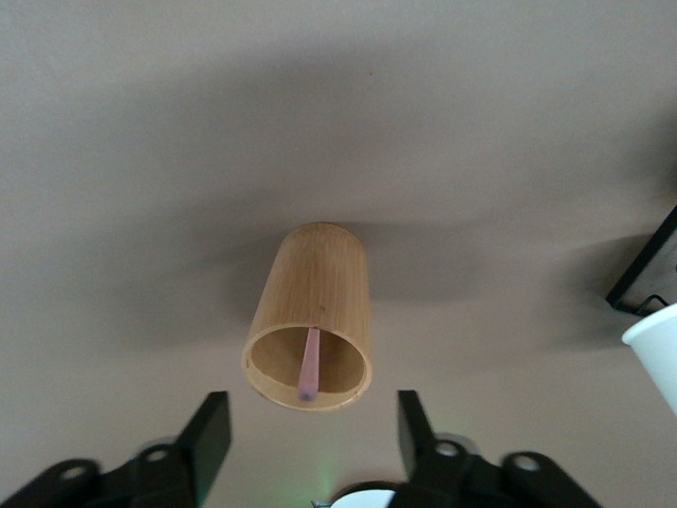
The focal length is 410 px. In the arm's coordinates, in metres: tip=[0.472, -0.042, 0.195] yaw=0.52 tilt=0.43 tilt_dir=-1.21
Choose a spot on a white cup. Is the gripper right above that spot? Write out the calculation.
White cup: at (652, 338)
Going straight down, the gripper lands at: (342, 201)
Error right in the picture ≈ 0.213 m
Error up in the picture ≈ -0.053 m
Picture right, in the arm's axes = (cos(yaw), sin(yaw)) = (cos(0.52), sin(0.52)) = (0.868, 0.497)
Picture up, in the arm's axes = (-sin(yaw), cos(yaw)) = (-0.497, 0.868)
Move = error right * picture right + error up * picture up = 0.213 * (0.868, 0.497) + (-0.053) * (-0.497, 0.868) = (0.211, 0.060) m
New position = tip + move = (0.472, -0.042) + (0.211, 0.060) = (0.683, 0.018) m
Length of the move = sqrt(0.211^2 + 0.060^2) = 0.219 m
Lined up (within 0.02 m)? 0.219 >= 0.02, so no
